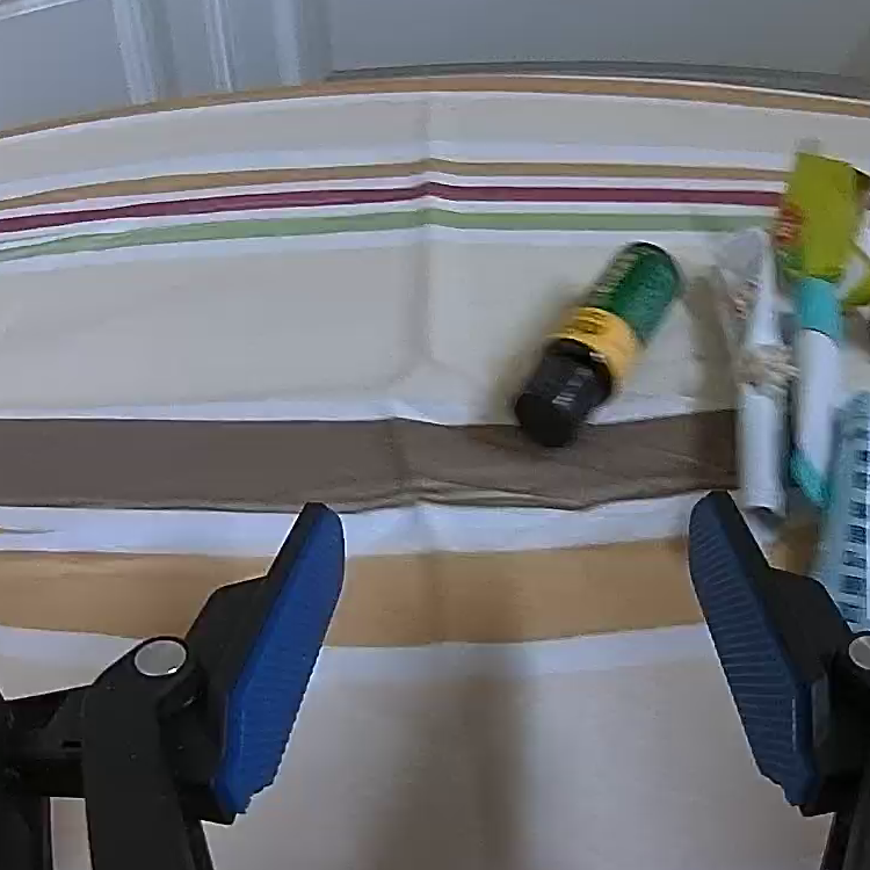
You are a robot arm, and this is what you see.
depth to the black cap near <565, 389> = 0.17 meters
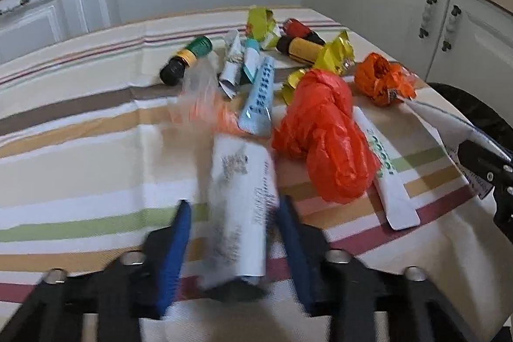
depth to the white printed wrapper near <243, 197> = 0.12 meters
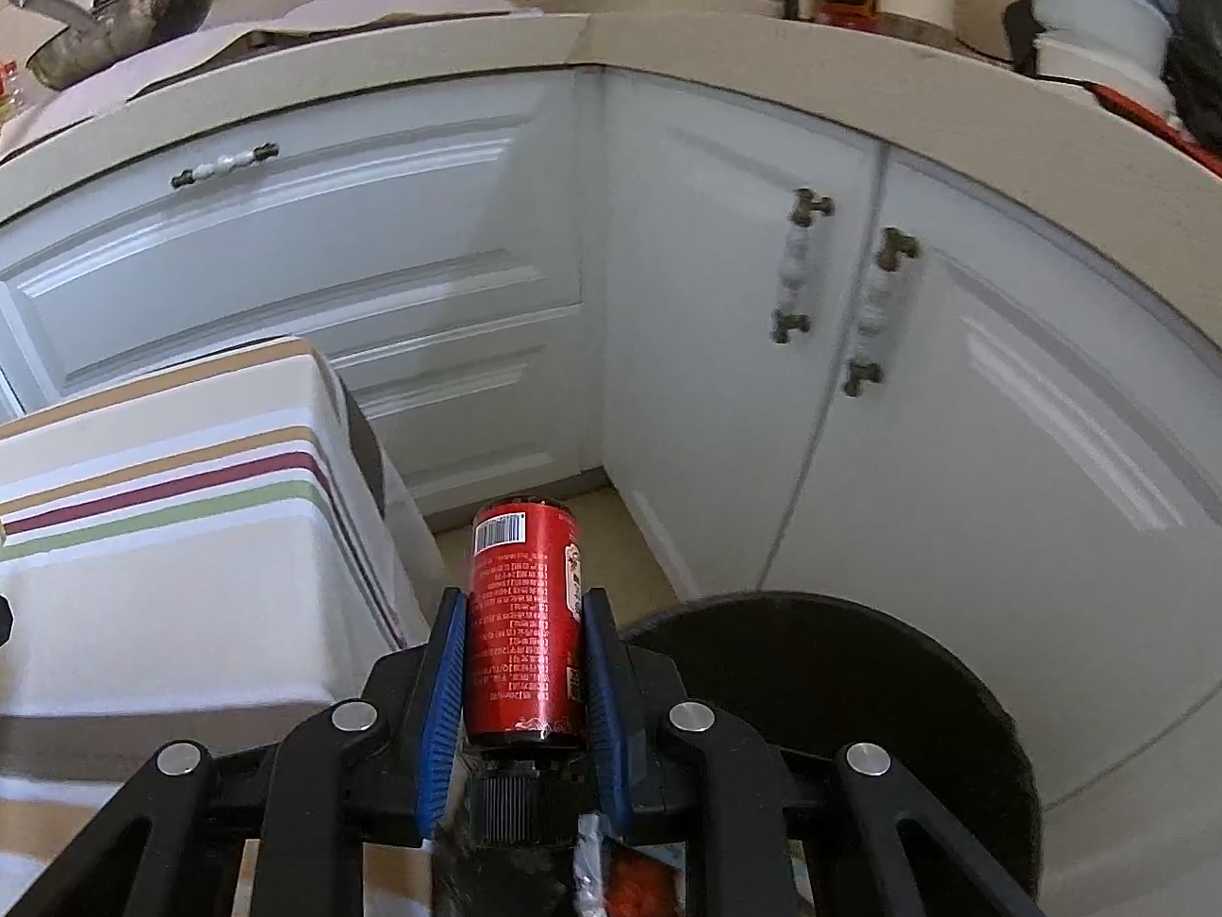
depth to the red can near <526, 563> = 0.11 meters
